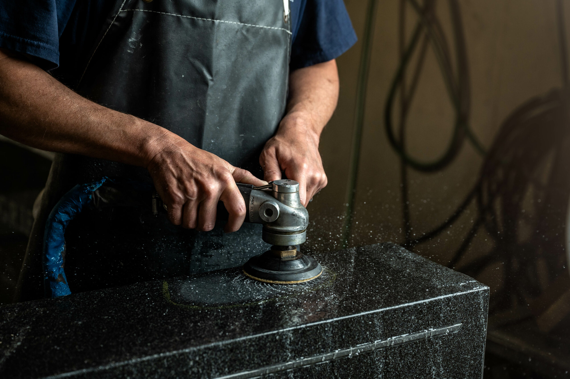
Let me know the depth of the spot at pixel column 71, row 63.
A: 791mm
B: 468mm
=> A
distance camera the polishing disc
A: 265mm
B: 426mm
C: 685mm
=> C
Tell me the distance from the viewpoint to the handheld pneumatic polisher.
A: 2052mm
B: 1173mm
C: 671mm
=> C
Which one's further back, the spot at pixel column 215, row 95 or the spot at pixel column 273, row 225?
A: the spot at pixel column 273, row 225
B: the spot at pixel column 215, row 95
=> B
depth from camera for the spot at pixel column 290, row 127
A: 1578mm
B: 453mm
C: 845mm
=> C
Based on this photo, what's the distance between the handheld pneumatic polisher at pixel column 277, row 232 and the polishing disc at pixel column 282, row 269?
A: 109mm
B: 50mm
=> B
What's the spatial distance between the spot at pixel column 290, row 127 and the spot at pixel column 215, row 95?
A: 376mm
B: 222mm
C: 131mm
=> C
